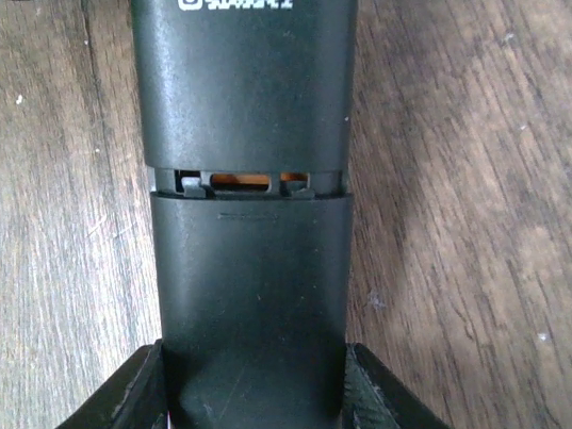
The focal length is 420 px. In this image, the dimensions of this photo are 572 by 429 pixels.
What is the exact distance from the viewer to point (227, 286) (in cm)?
8.0

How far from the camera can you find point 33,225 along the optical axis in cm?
12.8

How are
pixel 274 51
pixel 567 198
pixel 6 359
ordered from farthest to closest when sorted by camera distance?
pixel 6 359 → pixel 567 198 → pixel 274 51

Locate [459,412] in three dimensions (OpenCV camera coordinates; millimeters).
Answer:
(40, 45, 96)

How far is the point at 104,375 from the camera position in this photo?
0.12 meters

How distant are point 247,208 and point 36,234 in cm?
8.8

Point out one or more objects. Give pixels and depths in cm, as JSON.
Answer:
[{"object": "battery cover", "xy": [246, 315], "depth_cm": 8.1}]

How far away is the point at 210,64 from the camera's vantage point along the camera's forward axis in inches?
2.81

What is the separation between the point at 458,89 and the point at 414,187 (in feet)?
0.08

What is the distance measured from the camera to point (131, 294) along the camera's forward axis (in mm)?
117

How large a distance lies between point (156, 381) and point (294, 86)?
64 mm

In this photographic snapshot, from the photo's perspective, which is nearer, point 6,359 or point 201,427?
point 201,427

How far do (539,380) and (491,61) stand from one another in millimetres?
74

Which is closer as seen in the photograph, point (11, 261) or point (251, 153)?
point (251, 153)

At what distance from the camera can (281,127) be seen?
0.242 ft

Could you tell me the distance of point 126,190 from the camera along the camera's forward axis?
0.12 meters

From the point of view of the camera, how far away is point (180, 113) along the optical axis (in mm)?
74

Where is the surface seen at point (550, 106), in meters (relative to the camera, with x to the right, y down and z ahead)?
(0.060, -0.025, 0.097)
